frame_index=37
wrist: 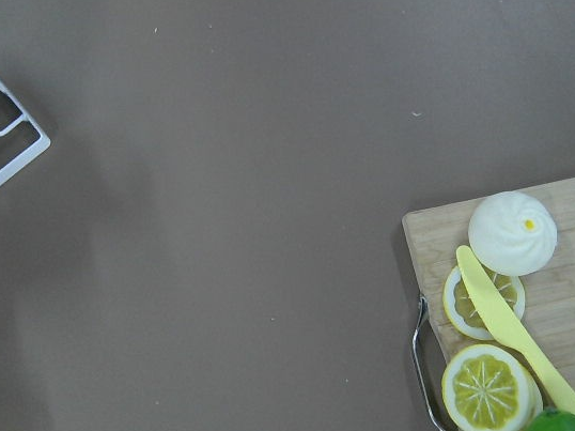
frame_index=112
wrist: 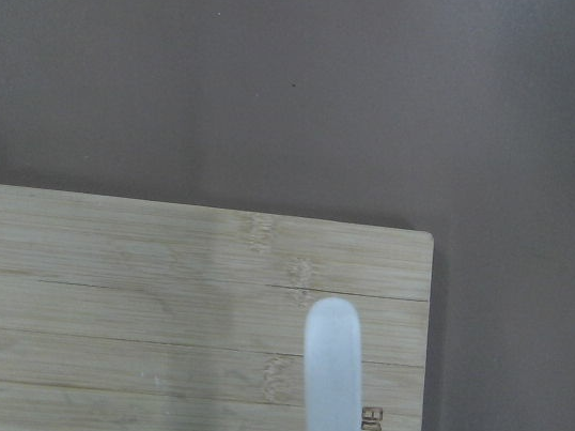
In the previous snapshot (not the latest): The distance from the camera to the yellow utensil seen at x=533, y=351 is 34 cm.
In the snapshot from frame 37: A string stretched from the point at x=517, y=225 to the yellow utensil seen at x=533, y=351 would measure 9 cm.
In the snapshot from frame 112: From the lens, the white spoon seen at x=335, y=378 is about 14 cm away.
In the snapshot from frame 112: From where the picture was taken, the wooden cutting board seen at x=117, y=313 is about 23 cm away.
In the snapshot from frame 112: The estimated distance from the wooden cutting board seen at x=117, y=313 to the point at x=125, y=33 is 14 cm.
